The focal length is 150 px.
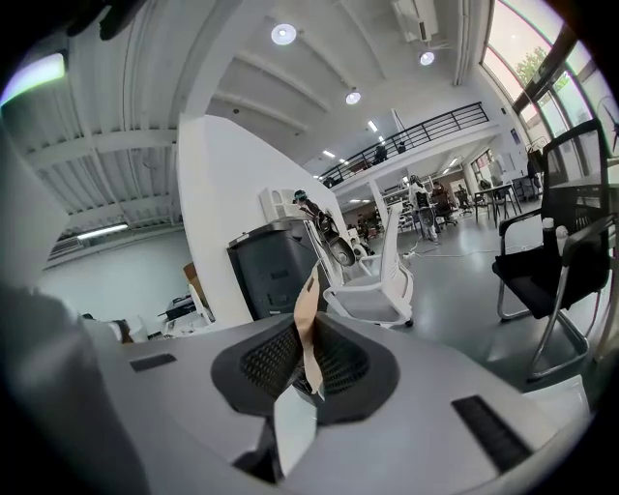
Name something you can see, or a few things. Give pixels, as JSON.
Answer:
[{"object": "toothbrush", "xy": [307, 307]}]

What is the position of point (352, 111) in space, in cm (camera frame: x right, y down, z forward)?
(155.8, -487.3, 421.3)

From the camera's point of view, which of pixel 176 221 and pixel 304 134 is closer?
pixel 176 221

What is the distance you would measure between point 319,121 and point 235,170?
4.809 m

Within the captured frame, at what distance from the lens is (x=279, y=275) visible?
35.10 inches

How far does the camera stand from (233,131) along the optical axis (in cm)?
213.7

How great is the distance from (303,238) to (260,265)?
0.337 m

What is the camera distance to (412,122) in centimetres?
352.0

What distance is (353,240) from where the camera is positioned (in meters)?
3.498

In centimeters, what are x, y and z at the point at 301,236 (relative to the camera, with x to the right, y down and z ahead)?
(-6.1, -4.7, 97.4)

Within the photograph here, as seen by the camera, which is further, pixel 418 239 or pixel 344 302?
pixel 418 239

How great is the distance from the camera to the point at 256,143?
8.167 feet

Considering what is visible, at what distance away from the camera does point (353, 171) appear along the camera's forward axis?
544.3cm

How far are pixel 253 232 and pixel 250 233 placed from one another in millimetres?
29

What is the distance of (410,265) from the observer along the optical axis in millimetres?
1966

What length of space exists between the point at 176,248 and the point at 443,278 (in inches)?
197.81

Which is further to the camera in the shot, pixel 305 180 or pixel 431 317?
pixel 305 180

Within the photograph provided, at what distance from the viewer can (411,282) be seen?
2.403 ft
